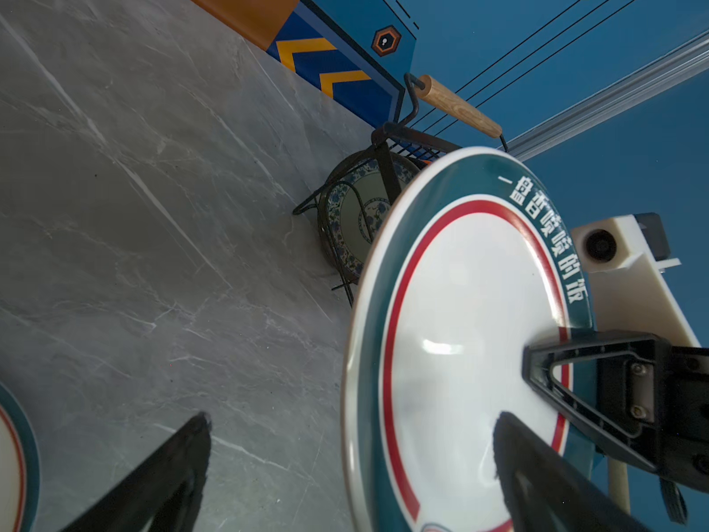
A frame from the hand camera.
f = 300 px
The point at (271, 329) or the point at (359, 479), which one's closer?

the point at (359, 479)

The point at (59, 235) or the point at (96, 59), which one's closer?

the point at (59, 235)

What is the direct line distance between the point at (170, 45) and the point at (96, 59)? Report lengths in inches.

roughly 3.2 inches

From this vantage point, how far off is the point at (170, 45)? Report lengths in inches.

roughly 12.2 inches

distance camera the point at (150, 90)
Report lengths in inches.

roughly 11.1 inches

If I'm looking through this camera, how far away is the point at (145, 30)? Report lengths in inches.

roughly 11.6 inches

